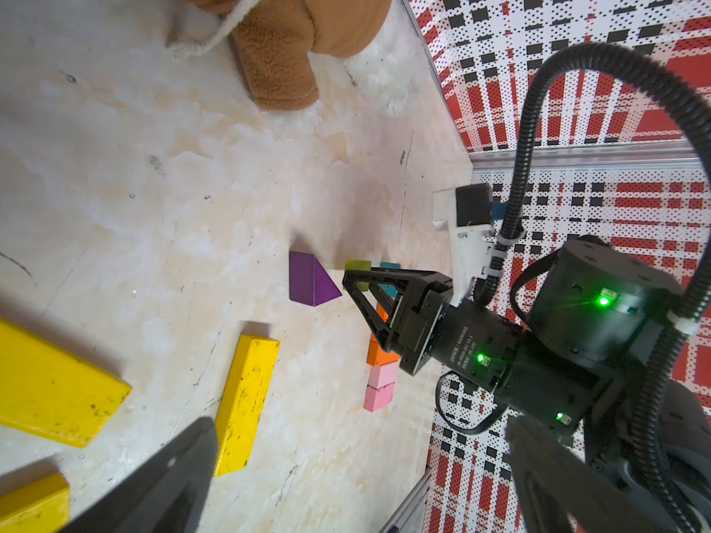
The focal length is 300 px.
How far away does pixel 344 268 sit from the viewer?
30.7 centimetres

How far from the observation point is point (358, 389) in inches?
15.17

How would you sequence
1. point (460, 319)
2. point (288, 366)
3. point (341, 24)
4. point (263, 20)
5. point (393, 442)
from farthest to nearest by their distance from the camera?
point (393, 442) → point (288, 366) → point (460, 319) → point (341, 24) → point (263, 20)

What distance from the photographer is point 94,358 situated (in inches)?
6.15

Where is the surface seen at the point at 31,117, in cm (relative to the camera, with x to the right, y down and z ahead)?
(-13.5, -5.8, 12.6)

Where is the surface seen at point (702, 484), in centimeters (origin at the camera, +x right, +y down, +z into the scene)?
(19.2, 11.3, 16.3)

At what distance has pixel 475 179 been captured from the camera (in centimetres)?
77.3

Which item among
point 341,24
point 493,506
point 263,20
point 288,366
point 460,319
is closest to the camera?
point 263,20

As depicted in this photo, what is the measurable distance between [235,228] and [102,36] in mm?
109

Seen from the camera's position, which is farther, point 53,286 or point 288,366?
point 288,366

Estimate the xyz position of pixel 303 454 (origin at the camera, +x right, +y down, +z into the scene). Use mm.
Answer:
(-53, 179, 308)

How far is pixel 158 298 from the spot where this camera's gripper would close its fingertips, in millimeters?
145

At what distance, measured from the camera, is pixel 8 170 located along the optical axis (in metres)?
0.123

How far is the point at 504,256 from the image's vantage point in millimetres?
244

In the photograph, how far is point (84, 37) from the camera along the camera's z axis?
136 mm

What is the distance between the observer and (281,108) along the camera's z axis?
18.9cm

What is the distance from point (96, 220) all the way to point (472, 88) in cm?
60.4

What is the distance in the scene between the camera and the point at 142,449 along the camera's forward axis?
18.1cm

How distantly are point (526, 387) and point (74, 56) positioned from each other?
309 mm

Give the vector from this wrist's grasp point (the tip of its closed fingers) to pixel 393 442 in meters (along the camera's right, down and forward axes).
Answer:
(0.064, 0.230, 0.416)

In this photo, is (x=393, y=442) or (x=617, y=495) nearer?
(x=617, y=495)

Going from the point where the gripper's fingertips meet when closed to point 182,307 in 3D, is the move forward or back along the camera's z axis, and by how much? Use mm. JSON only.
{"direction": "forward", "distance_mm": 93}

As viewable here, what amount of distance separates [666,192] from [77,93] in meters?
0.866

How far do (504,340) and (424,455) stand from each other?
57.5 centimetres

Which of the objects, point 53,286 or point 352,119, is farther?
point 352,119

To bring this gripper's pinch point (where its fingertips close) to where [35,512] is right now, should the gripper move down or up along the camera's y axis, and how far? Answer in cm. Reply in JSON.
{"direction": "down", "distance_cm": 5.2}

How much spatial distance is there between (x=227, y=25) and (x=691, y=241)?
808mm
